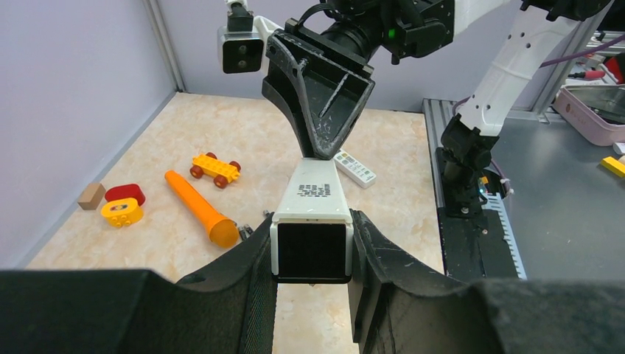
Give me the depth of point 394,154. ~736 millimetres
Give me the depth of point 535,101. ~834 millimetres
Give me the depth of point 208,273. ~77 millimetres
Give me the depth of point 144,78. ~830 millimetres
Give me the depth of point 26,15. ~529 millimetres
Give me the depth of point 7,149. ~520 millimetres
